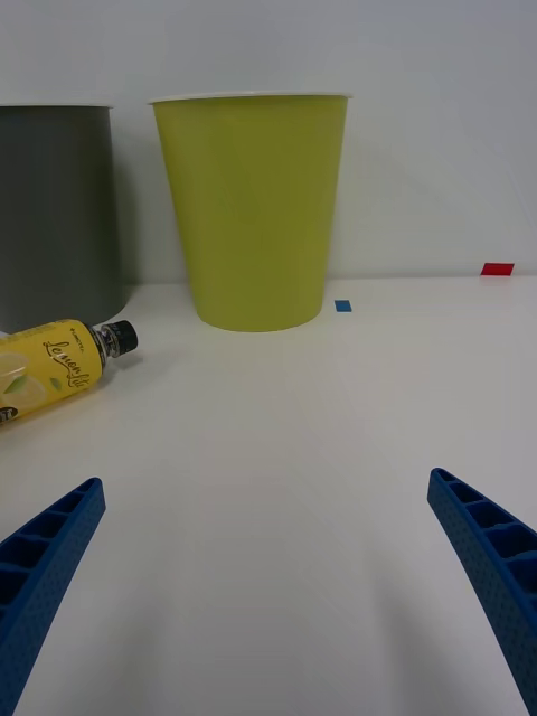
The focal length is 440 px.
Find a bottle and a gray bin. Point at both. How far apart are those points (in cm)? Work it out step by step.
Bottle: at (34, 369), depth ≈ 33.7 cm
Gray bin: at (58, 225), depth ≈ 44.9 cm
Difference in the image plane ≈ 15.0 cm
Depth difference = 44.9 − 33.7 = 11.2 cm
Total distance = √(difference in the image plane² + depth difference²) = √(15.0² + 11.2²) = 18.7 cm
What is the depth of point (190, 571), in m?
0.23
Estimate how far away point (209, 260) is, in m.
0.46
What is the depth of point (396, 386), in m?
0.39
